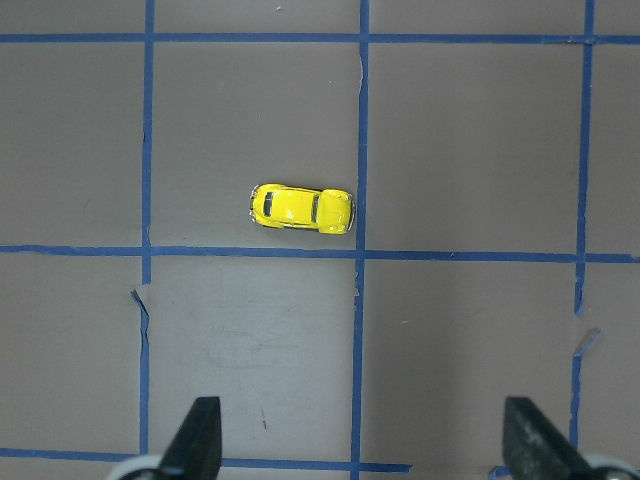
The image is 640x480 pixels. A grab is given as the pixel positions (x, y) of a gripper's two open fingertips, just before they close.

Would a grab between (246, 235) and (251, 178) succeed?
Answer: No

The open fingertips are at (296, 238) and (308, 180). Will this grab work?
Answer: Yes

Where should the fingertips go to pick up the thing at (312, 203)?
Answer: [[299, 237], [305, 180]]

